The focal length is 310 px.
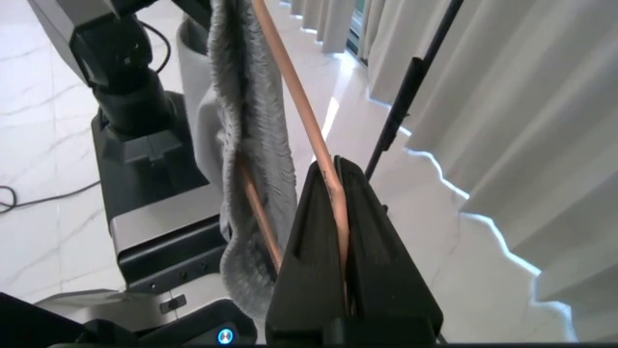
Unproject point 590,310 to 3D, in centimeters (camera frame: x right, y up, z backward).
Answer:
(96.7, -46.5, -103.7)

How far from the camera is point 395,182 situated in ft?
4.749

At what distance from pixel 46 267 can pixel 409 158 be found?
5.024 ft

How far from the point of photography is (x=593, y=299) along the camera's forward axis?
3.341 feet

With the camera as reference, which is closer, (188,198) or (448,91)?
(188,198)

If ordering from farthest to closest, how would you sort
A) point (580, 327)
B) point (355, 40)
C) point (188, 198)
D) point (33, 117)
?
point (355, 40) → point (33, 117) → point (580, 327) → point (188, 198)

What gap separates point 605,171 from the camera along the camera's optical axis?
2.973 ft

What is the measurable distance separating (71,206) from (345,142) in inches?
46.65

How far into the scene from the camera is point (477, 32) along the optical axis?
1141mm

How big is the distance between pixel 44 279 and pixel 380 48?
175.8cm

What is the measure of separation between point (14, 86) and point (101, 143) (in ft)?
5.210

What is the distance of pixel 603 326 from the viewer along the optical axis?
0.996 metres

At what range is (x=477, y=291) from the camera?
3.800 ft

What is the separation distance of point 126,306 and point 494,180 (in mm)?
1293

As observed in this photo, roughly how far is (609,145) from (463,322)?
2.345 ft

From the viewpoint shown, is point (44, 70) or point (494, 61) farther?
point (44, 70)

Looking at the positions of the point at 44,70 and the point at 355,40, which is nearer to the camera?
the point at 44,70

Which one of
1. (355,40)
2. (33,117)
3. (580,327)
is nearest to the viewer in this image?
(580,327)

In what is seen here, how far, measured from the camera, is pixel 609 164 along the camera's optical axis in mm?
896

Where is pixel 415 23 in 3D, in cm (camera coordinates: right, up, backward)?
(50.6, 68.9, -141.8)

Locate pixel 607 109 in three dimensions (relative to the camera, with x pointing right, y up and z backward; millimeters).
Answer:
(866, 183, -876)

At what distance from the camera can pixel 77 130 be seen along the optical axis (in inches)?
54.47

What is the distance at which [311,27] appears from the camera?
2170 millimetres
